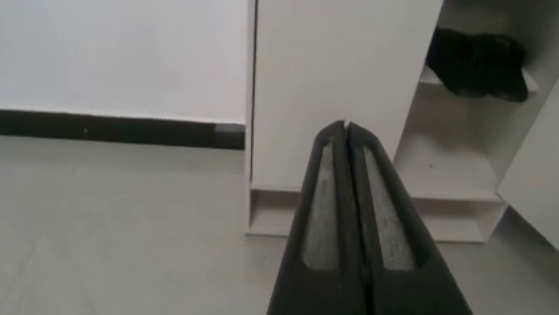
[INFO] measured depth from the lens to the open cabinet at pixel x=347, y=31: 66.7 cm
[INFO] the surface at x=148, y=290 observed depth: 90.0 cm
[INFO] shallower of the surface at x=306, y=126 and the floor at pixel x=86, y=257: the surface at x=306, y=126
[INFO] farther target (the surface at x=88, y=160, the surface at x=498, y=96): the surface at x=88, y=160
